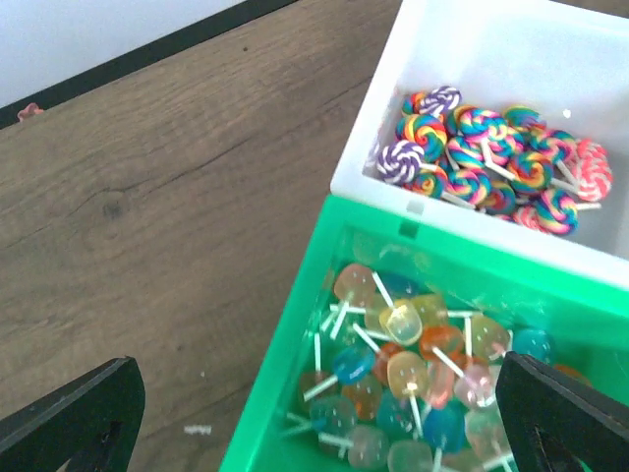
gripper close to the bin at [518, 290]: should it move right or left to back off?
a. right
b. left
=> b
In the frame, is the bin at [518, 290] to the right or to the left of the small white scrap at [193, 430]?
a. right
b. left
=> a
In this frame, does nudging the gripper right put more distance between it and the white box at [544, 54]?
a. Yes
b. No
=> b
Using the white box at [544, 54] as the anchor, which vertical direction in the image is the bin at [518, 290]? Pick up or down.
a. up
b. down
=> b
